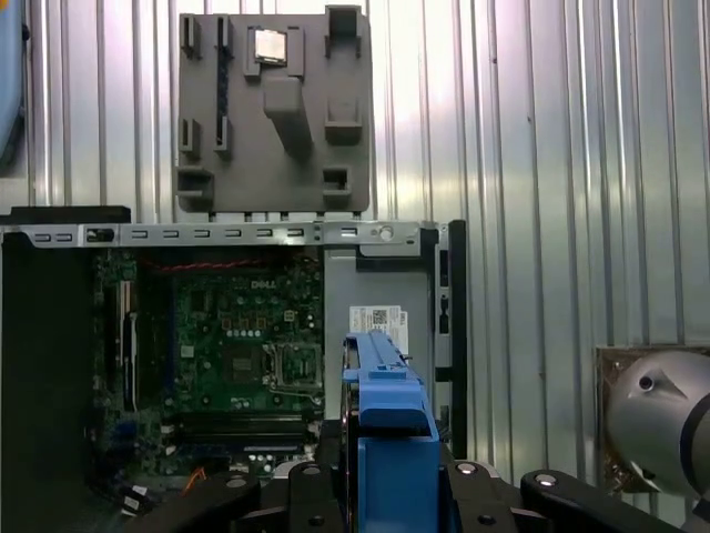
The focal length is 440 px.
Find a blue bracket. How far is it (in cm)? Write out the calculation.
Location: (397, 454)
Edges: (361, 436), (435, 428)
Span in the image = √((435 - 361)² + (436 - 428)²) = 74 px
True span ≈ 2.0 cm
Depth = focal length · true span / span in the image = 440 · 2.0 / 74 = 11.9 cm
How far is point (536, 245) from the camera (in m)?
0.491
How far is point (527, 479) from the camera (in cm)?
11.1
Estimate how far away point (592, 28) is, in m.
0.497
